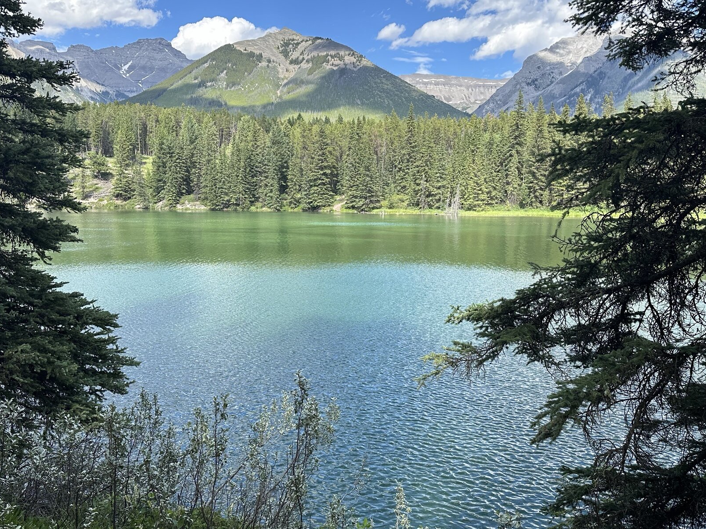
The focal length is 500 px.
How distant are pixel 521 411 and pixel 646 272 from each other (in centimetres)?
1104

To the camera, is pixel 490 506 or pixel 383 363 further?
pixel 383 363

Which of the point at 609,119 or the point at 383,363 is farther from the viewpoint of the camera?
the point at 383,363

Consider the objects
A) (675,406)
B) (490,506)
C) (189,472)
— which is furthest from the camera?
(490,506)

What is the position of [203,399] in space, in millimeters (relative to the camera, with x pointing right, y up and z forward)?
(-5020, -4534, 16646)

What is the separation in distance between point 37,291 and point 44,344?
6.09 ft

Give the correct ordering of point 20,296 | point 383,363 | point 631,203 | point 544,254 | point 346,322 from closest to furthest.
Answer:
1. point 631,203
2. point 20,296
3. point 383,363
4. point 346,322
5. point 544,254

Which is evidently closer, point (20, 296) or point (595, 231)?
point (595, 231)

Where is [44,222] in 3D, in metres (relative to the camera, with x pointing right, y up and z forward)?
(-6.74, 0.91, 10.72)

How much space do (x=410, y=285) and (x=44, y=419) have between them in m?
28.8

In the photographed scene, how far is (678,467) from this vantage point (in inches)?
219

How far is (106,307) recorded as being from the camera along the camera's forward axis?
92.8ft

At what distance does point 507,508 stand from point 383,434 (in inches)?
170

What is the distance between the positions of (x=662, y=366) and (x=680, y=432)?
1.16 metres

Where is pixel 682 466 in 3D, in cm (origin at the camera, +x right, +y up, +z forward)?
(358, -220, 560)

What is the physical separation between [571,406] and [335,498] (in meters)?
3.48

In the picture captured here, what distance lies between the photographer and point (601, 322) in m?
6.97

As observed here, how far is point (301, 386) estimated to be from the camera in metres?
7.40

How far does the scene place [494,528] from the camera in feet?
35.3

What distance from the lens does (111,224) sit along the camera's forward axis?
7636cm

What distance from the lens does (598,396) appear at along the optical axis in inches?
202

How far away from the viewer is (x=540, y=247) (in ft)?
180

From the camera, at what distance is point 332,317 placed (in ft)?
90.7
